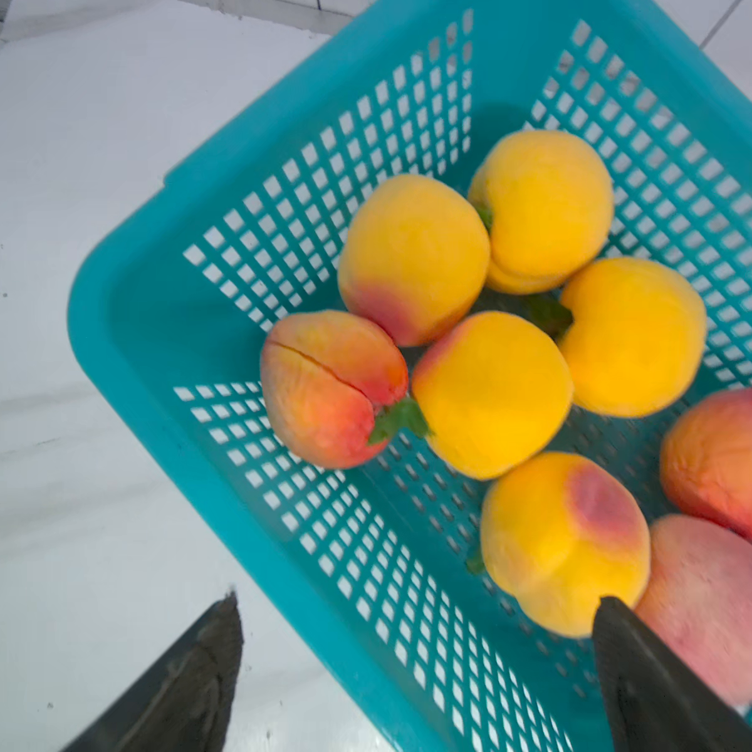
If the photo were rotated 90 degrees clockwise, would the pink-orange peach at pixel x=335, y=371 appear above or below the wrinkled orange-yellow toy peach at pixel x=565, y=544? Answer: above
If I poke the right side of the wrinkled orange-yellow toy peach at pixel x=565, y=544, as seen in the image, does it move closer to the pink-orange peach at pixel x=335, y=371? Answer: yes
